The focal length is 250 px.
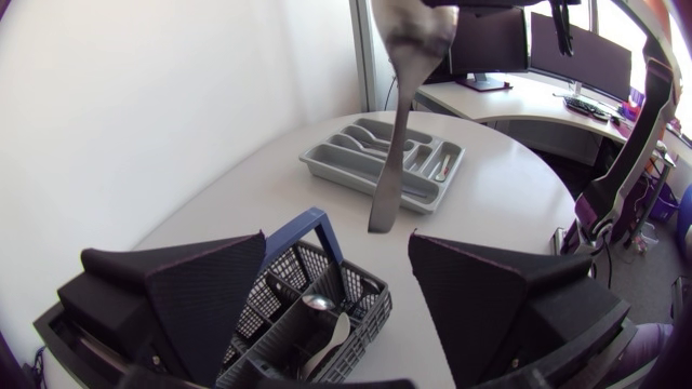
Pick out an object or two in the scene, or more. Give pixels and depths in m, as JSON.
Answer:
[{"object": "basket", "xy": [362, 292], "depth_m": 0.254}]

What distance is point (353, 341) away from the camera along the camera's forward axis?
0.202 meters

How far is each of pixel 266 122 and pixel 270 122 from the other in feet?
0.073

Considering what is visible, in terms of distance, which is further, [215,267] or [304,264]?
[304,264]

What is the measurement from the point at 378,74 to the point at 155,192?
1.272 m

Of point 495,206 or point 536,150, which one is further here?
point 536,150

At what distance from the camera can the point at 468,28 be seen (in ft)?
3.002

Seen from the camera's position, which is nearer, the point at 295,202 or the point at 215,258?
the point at 215,258

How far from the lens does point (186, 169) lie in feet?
2.053

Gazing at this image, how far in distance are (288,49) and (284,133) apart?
33.5 centimetres

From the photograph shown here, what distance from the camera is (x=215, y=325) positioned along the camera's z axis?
2.40 inches

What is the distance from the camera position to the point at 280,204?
22.42 inches

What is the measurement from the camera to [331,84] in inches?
43.66

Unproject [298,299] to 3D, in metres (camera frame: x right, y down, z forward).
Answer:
(-0.040, 0.134, 0.239)

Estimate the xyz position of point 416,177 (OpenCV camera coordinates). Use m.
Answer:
(0.178, 0.003, 0.520)

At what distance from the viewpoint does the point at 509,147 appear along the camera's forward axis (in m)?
0.631

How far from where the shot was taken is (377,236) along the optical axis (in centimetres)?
45.0

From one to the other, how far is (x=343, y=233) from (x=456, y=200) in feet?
0.851
